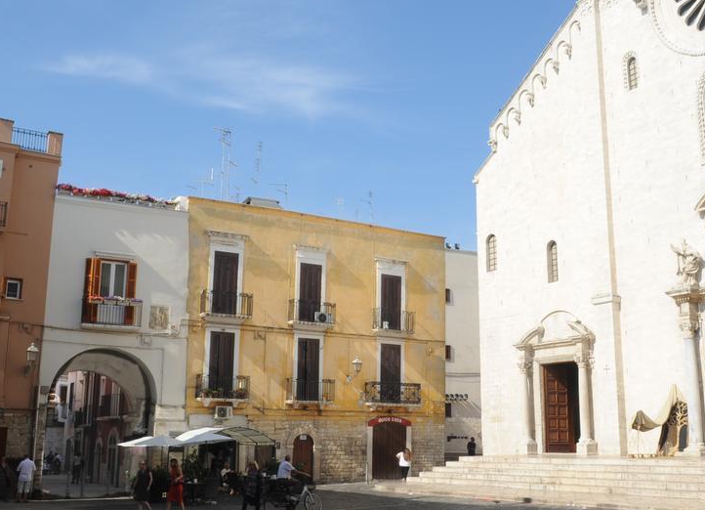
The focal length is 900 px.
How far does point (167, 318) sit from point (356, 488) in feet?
26.5

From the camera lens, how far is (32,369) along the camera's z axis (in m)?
27.1

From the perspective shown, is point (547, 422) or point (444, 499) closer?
point (444, 499)

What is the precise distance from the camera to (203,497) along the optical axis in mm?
23354

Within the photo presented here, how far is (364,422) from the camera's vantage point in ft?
106

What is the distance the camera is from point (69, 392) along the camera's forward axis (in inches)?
1951

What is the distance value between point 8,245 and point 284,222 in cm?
916

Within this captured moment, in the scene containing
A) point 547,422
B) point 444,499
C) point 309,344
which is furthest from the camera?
point 309,344

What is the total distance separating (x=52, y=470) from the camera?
5059 cm

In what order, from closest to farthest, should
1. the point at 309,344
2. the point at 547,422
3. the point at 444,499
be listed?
the point at 444,499 < the point at 547,422 < the point at 309,344

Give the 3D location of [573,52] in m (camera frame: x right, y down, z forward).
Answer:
(6.51, -5.96, 26.06)

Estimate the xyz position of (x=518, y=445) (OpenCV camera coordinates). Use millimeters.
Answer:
(4823, 5494, 26092)

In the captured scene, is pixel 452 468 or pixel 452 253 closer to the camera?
pixel 452 468

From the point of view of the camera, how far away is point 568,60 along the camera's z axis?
86.3 ft

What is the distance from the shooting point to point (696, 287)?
21.5 m

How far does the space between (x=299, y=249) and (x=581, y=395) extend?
38.7ft

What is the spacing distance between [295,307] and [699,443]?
14703 millimetres

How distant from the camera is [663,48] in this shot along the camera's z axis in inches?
924

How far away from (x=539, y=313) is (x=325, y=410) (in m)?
9.05

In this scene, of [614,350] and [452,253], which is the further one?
[452,253]

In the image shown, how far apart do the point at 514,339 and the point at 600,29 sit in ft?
30.9

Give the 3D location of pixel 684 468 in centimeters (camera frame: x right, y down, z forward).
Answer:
(705, 454, 1906)

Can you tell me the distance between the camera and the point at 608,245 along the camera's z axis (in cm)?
2399
